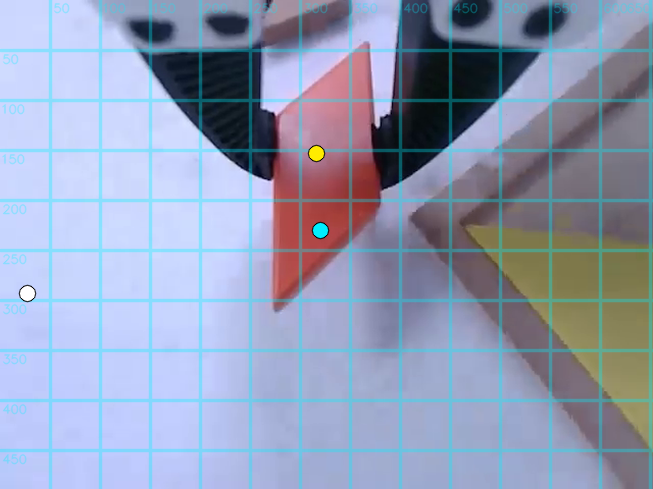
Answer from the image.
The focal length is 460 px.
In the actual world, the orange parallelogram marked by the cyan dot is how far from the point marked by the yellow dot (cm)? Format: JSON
{"estimate_cm": 2.3}

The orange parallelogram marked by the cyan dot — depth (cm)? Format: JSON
{"estimate_cm": 11.1}

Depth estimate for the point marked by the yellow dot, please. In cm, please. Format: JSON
{"estimate_cm": 12.1}

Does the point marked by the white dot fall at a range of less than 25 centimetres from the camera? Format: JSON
{"estimate": true}

